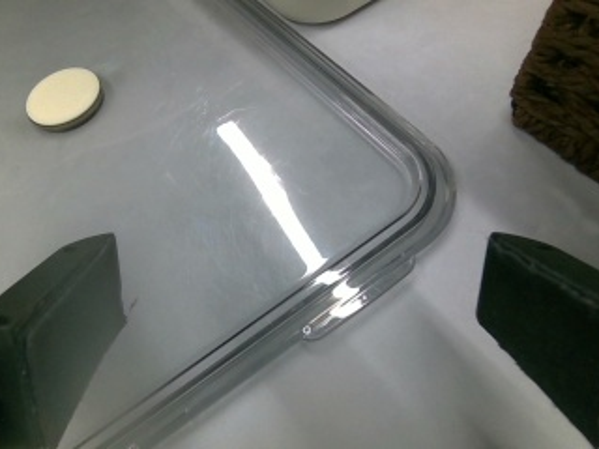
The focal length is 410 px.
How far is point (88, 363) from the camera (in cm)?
7.8
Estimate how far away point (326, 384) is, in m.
0.115
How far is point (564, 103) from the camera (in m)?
0.128
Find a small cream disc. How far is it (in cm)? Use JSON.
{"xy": [64, 100], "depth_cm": 18.2}
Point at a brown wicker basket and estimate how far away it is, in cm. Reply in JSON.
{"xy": [586, 81], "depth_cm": 11.8}
